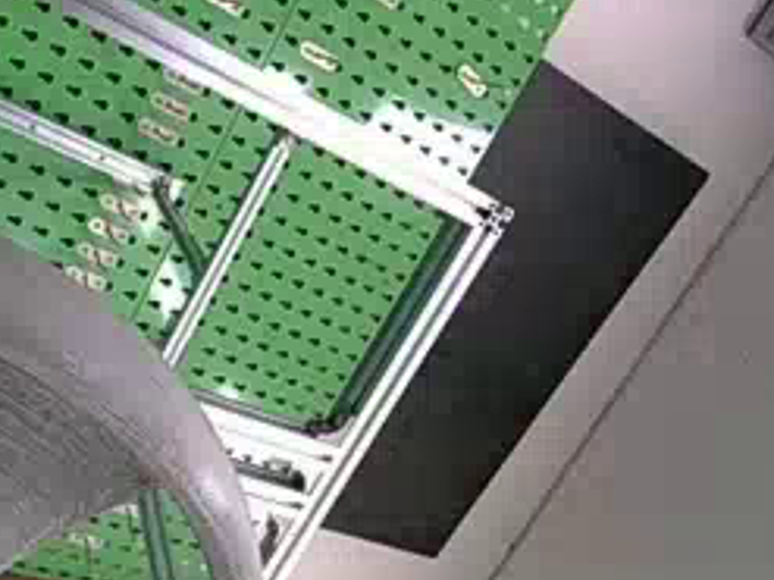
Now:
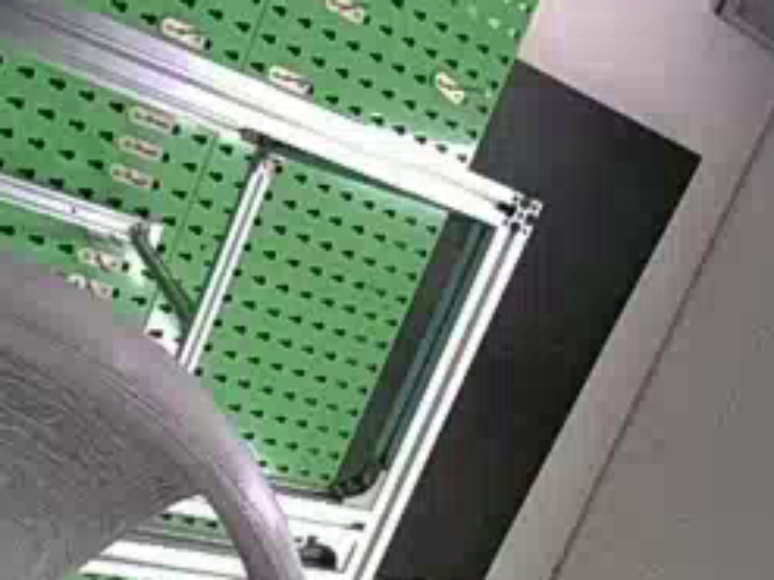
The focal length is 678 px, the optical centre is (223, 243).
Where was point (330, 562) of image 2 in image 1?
[300, 485]
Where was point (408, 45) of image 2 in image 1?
[438, 35]
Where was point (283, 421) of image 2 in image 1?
[274, 377]
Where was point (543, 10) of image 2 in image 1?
[574, 15]
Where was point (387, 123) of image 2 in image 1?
[407, 108]
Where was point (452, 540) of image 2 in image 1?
[419, 506]
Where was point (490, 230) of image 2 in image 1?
[467, 229]
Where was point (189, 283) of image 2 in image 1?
[203, 238]
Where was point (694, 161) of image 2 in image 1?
[702, 177]
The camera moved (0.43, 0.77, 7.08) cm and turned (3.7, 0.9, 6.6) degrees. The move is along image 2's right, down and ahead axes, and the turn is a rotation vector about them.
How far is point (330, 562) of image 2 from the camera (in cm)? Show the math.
In image 1: (300, 485)
Lens distortion: small
Corrected for the turn = (300, 485) rotated by (-3.7, -0.9, -6.6) degrees = (322, 525)
Shift in y = 525 - 562 = -37 px
Pixels from centre = 525 - 243 = 282 px
Depth = (focal length * move down - pixels from centre * move ahead) / shift = (678 * 0.77 - 282 * 7.08) / (-37) = (522.06 - 1996.56) / (-37) = -1474.5 / (-37) = 39.9 cm
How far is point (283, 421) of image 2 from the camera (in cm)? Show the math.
In image 1: (274, 377)
Lens distortion: small
Corrected for the turn = (274, 377) rotated by (-3.7, -0.9, -6.6) degrees = (282, 417)
Shift in y = 417 - 421 = -4 px, too small to triangulate
Depth by eye ≈ 133.4 cm
